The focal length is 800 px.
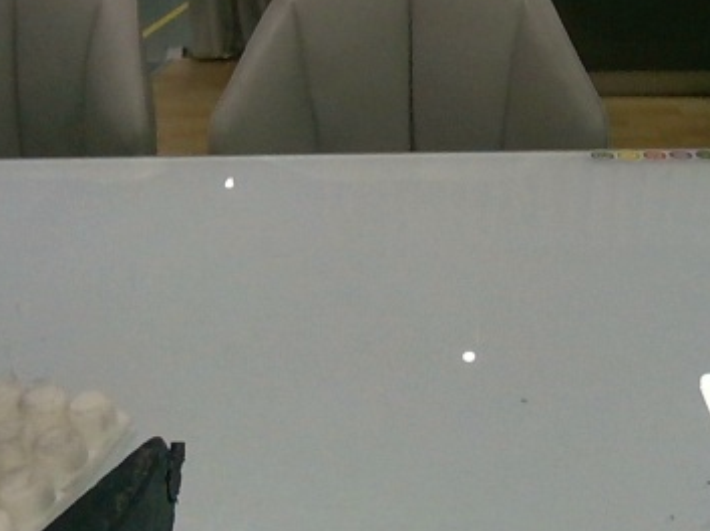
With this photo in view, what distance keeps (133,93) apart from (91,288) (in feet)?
1.335

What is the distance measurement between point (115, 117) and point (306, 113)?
23.2 centimetres

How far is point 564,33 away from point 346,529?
0.740 metres

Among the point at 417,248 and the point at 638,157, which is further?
the point at 638,157

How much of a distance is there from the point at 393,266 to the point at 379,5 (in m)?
0.459

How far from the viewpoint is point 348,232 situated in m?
0.738

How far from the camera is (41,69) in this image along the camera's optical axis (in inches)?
42.39

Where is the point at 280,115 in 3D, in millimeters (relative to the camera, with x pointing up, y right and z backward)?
(181, -89, -978)

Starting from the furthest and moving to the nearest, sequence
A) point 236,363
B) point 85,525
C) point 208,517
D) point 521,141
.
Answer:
point 521,141 > point 236,363 > point 208,517 > point 85,525

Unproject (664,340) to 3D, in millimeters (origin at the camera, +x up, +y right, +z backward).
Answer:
(-55, 224, -565)

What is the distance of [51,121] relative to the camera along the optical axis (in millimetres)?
1083

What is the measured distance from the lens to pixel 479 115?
994mm

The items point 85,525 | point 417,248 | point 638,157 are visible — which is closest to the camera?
point 85,525

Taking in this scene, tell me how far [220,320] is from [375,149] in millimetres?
464

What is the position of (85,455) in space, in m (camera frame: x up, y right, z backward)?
(-0.107, -0.151, -0.461)

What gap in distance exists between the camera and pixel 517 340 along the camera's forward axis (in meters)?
0.576

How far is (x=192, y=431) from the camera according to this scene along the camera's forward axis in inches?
20.04

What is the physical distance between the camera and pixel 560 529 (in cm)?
42.2

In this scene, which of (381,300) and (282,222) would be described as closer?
(381,300)

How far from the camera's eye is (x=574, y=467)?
0.461 m

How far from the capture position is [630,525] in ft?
1.381

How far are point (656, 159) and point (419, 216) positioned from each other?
28.4cm

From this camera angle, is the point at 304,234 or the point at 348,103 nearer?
the point at 304,234
